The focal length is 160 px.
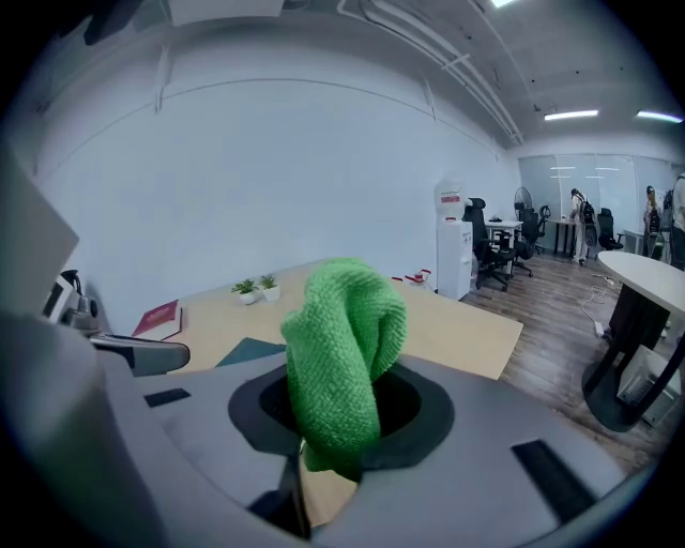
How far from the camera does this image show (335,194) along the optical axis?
1085 millimetres

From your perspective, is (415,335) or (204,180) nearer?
(415,335)

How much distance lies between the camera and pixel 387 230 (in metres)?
1.319

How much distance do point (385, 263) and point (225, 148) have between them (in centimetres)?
144.8

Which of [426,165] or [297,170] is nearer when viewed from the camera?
[297,170]

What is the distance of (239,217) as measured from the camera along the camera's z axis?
2.821 feet

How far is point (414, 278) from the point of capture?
1.197 meters

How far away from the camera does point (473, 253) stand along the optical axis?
1629mm

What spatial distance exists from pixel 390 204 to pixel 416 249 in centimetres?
52.2

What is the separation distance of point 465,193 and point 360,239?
4.170 feet

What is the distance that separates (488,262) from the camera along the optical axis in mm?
1603

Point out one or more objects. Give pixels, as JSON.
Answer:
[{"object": "green cloth", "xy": [344, 344]}]

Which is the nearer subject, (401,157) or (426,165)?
(401,157)

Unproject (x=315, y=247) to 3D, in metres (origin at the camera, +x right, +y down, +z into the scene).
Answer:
(-0.200, -0.136, 1.089)

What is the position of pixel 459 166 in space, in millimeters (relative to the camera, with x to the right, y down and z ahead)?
(1491, -1312, 1635)

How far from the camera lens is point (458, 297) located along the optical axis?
1519 mm

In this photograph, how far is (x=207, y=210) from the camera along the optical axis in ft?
2.524

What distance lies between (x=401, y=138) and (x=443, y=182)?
611 mm
